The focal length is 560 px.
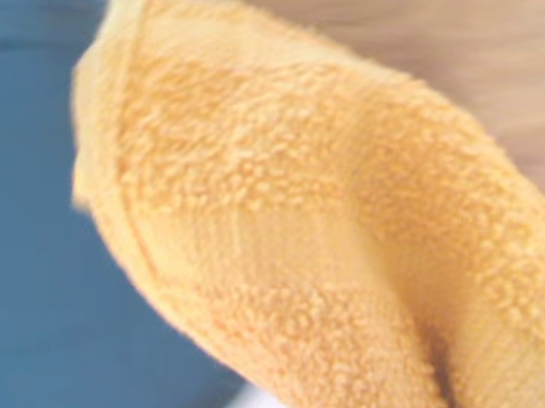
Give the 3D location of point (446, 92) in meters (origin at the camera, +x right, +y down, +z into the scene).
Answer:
(0.077, -0.050, 0.249)

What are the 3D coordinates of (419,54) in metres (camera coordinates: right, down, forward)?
(0.064, -0.065, 0.247)

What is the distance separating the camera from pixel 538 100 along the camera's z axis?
25.2 centimetres

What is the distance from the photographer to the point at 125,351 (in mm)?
244

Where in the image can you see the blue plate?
(33, 265)

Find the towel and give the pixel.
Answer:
(332, 247)

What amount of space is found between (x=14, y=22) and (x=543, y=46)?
22.1 cm

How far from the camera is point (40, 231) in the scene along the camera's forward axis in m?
0.232

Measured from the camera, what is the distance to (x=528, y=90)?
251 millimetres

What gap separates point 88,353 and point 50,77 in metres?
0.116

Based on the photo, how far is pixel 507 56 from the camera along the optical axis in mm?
249

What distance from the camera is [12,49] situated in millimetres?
222

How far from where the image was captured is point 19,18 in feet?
0.728

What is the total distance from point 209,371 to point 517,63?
7.59 inches

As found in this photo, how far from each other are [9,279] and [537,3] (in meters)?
0.254

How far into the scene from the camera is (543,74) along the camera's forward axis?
0.251 meters
